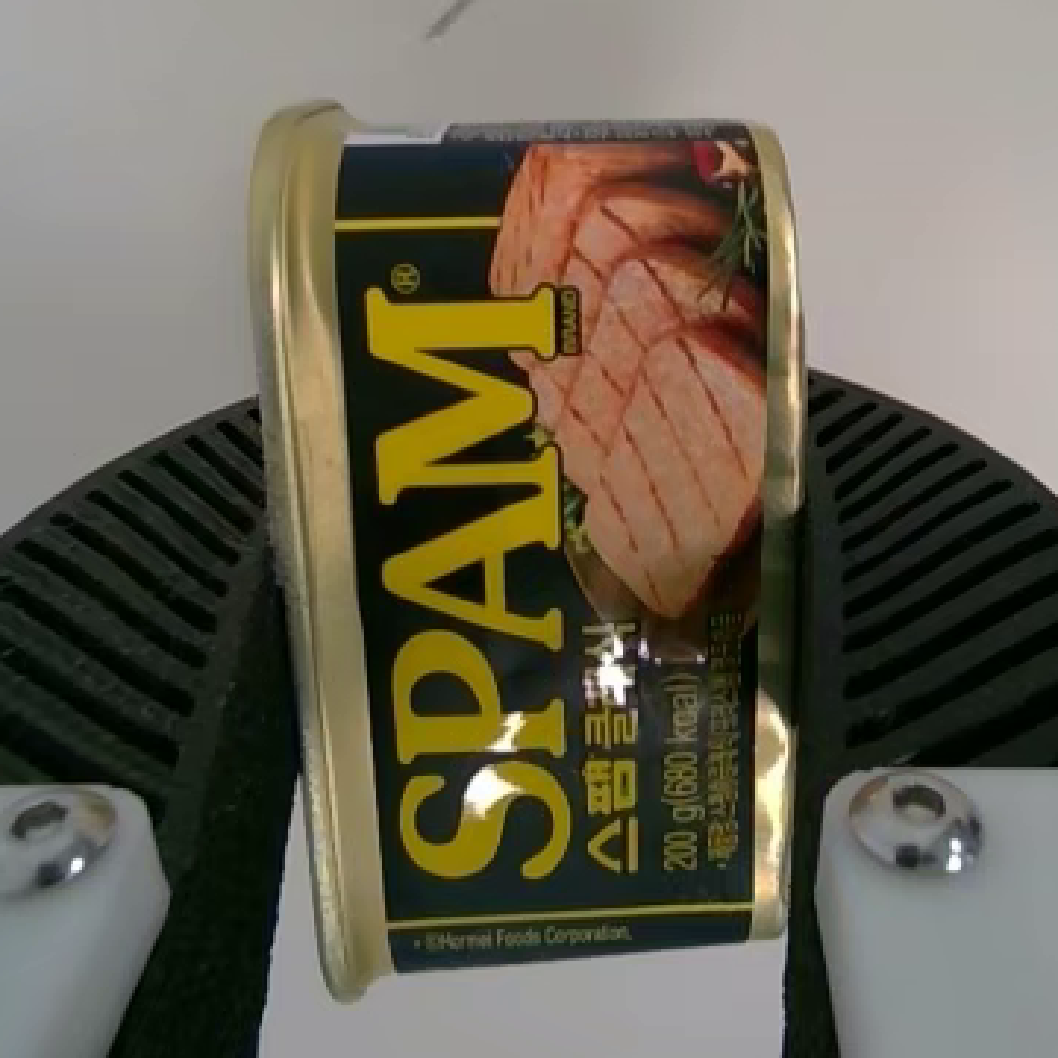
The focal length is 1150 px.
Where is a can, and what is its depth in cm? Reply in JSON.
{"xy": [536, 383], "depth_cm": 10.0}
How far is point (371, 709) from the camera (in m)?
0.103
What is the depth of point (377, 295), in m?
0.098
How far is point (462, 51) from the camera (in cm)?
22.5
